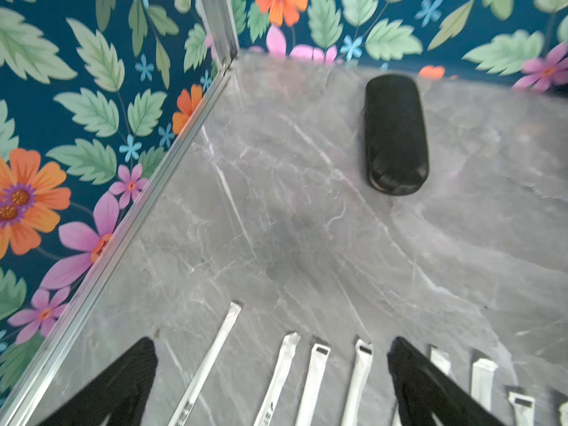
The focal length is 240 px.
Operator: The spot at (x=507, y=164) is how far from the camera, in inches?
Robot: 11.1
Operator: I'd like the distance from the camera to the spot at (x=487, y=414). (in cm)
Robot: 6.1
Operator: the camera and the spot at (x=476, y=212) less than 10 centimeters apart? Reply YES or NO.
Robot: NO
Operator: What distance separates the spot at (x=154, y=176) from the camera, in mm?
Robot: 333
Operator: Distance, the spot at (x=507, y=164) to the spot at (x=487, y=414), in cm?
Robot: 31.7
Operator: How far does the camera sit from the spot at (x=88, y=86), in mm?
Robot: 258
